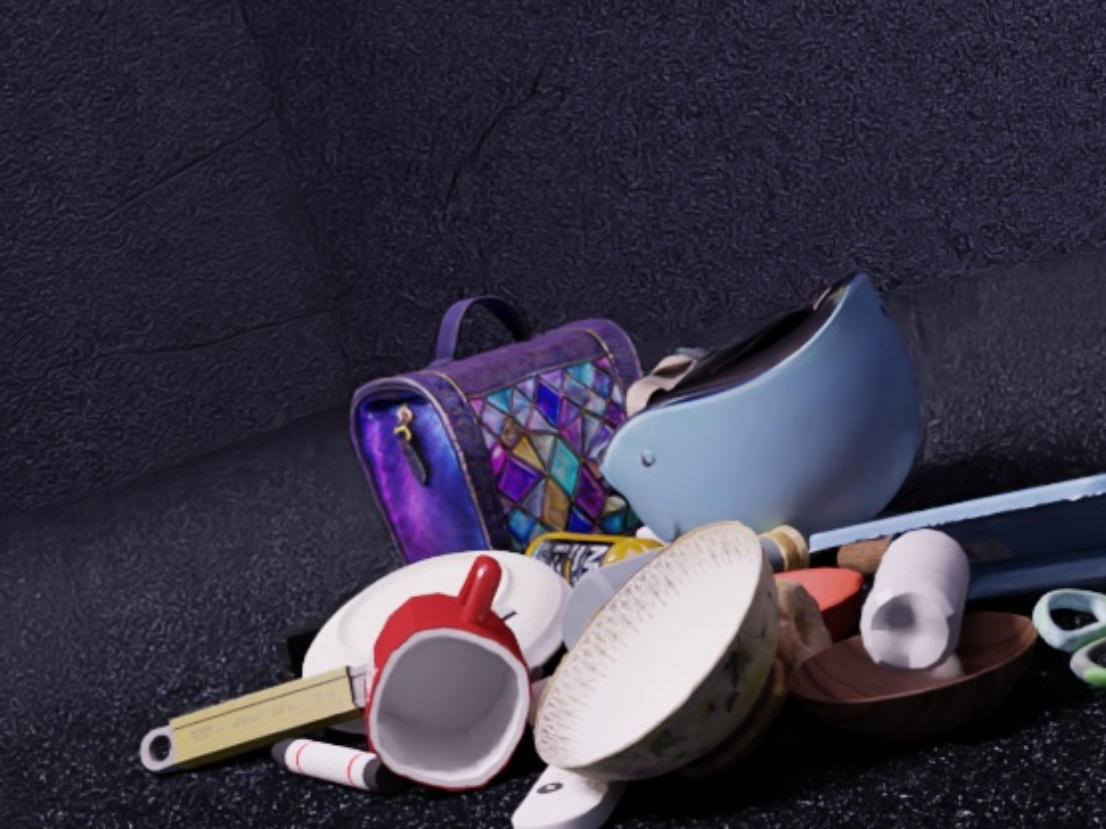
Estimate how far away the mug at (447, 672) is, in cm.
96.2
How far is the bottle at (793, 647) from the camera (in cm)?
94.5
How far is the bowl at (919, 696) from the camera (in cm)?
85.6
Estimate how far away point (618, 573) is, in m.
1.09
